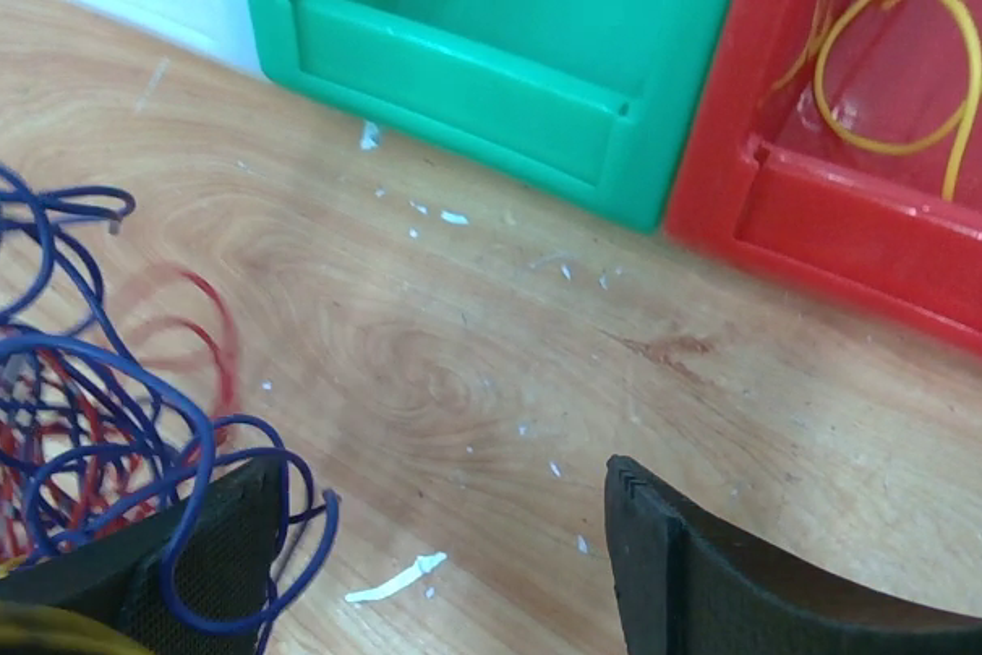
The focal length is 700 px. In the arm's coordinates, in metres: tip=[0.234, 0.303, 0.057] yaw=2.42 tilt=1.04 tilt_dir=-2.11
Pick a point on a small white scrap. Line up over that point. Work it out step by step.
Small white scrap: at (425, 563)
Going straight down, the gripper lands at: (504, 479)
Gap right in the image ≈ -0.024 m
Gap up in the image ≈ -0.024 m
Image right, in the arm's axes = (cos(yaw), sin(yaw)) = (cos(2.42), sin(2.42)) = (-0.751, 0.661)
Image up, in the arm's axes = (-sin(yaw), cos(yaw)) = (-0.661, -0.751)
Move = gap right × image right + gap up × image up = -0.024 × (-0.751, 0.661) + (-0.024) × (-0.661, -0.751) = (0.034, 0.002) m
Target = tip + move = (0.234, 0.303) + (0.034, 0.002) = (0.268, 0.305) m
Length of the move = √(0.034² + 0.002²) = 0.034 m
Already lined up (within 0.02 m)? 0.034 ≥ 0.02, so no
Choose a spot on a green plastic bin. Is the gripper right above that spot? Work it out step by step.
Green plastic bin: at (543, 85)
Going straight down, the gripper lands at: (504, 479)
Gap right in the image ≈ 0.023 m
Gap up in the image ≈ 0.084 m
Image right, in the arm's axes = (cos(yaw), sin(yaw)) = (cos(2.42), sin(2.42)) = (-0.751, 0.661)
Image up, in the arm's axes = (-sin(yaw), cos(yaw)) = (-0.661, -0.751)
Move = gap right × image right + gap up × image up = 0.023 × (-0.751, 0.661) + 0.084 × (-0.661, -0.751) = (-0.073, -0.048) m
Target = tip + move = (0.234, 0.303) + (-0.073, -0.048) = (0.161, 0.255) m
Length of the move = √((-0.073)² + (-0.048)²) = 0.087 m
Lined up (within 0.02 m)? 0.087 ≥ 0.02, so no
